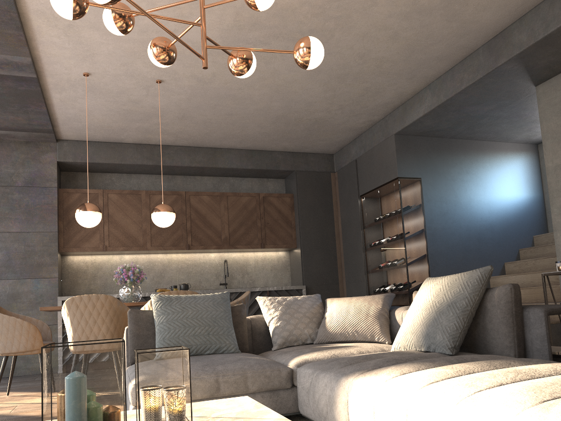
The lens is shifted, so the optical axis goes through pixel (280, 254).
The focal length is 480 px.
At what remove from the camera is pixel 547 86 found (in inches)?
192

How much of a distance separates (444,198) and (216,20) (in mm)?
3726

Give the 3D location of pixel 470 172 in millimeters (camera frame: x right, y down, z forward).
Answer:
(2565, -1103, 6517)

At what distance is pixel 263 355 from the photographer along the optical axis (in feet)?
10.6

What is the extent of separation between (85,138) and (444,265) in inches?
198

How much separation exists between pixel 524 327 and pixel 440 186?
14.4ft

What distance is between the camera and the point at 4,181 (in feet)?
20.3

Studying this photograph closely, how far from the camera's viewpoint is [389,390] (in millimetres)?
1738

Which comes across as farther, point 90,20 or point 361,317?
point 90,20

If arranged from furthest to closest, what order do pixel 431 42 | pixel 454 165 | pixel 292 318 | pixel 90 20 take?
pixel 454 165
pixel 431 42
pixel 90 20
pixel 292 318

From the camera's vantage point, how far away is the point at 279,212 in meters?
7.54

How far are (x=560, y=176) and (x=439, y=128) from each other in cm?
172

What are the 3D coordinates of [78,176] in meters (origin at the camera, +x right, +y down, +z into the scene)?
(-2.90, -1.13, 6.95)

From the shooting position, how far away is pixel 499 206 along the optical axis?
6.61 metres

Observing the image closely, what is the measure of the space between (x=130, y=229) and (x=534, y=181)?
5746 millimetres

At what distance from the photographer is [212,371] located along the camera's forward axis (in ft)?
8.21

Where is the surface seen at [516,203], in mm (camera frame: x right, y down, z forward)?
(3275, -719, 6718)

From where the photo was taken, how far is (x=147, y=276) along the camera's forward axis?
7.09m

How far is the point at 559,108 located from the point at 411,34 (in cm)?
168

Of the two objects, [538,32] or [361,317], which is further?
[538,32]

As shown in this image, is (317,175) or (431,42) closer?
(431,42)

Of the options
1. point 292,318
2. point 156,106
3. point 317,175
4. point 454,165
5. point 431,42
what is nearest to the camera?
point 292,318

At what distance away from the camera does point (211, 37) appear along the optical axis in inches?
169
